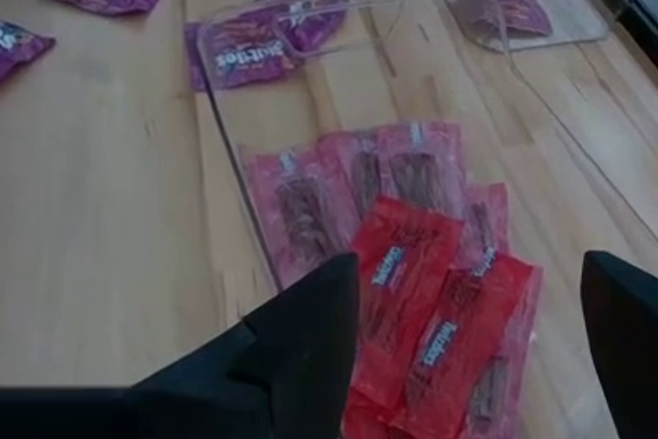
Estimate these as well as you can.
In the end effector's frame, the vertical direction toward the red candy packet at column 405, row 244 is down.
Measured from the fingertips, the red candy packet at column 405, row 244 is 18.9 cm away.
